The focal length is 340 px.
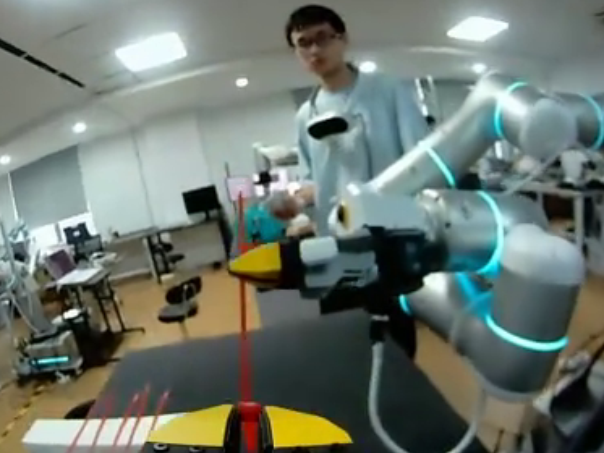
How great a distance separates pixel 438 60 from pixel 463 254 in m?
5.172

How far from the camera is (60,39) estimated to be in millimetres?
1847

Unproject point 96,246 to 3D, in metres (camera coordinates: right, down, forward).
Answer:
(-2.887, 0.236, 4.225)

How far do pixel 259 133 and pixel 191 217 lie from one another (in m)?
1.719

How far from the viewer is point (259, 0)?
2383 mm

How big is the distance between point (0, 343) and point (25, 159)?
304.1cm

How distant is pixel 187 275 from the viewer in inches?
188.19

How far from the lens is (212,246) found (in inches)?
197.88

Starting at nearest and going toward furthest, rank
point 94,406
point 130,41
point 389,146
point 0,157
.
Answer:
point 94,406
point 389,146
point 130,41
point 0,157

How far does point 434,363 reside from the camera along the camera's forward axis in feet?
6.103

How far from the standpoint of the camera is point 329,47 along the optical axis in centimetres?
89.2

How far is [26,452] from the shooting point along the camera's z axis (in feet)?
3.909

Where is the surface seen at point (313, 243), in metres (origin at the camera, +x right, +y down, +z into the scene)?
(0.010, 0.015, 0.302)

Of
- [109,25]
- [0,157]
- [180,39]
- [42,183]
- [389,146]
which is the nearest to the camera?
[389,146]

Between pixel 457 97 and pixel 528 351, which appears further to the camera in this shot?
pixel 457 97

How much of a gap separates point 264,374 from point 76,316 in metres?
2.392

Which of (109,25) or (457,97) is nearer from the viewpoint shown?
(109,25)

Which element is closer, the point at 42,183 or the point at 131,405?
the point at 131,405

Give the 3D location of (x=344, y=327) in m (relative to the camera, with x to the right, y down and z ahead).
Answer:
(0.109, 0.250, 0.829)

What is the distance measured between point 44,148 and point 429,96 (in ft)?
20.560

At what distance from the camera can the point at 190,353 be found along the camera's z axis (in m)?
0.802

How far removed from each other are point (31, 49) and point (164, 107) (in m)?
2.760

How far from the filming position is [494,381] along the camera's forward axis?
295 millimetres
